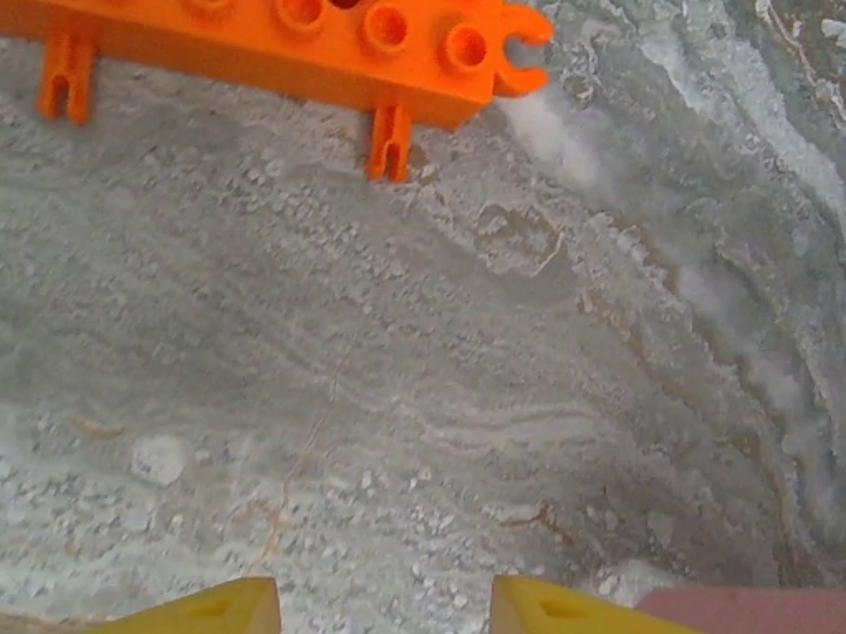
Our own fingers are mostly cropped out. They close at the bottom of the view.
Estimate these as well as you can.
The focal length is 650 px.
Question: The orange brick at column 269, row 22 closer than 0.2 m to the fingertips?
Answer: yes

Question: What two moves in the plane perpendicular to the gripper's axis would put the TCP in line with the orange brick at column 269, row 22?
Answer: 0.021 m to the left, then 0.078 m up

